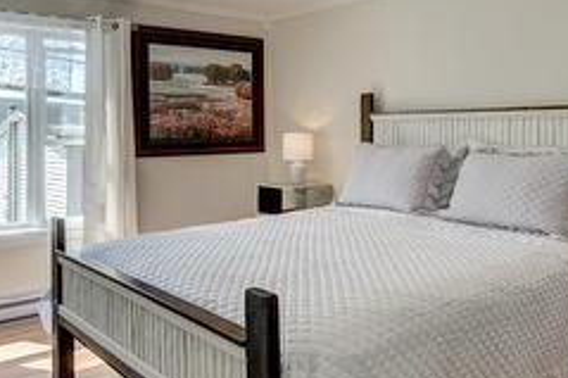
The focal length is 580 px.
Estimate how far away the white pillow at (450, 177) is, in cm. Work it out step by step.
Opposite edges: (457, 146), (444, 209)
Real size ≈ 38.2 cm
Apparent size = √((457 − 444)² + (209 − 146)²) = 64 px
Distance from the camera = focal length × real size ÷ apparent size = 580 × 38.2 ÷ 64 = 346.2 cm
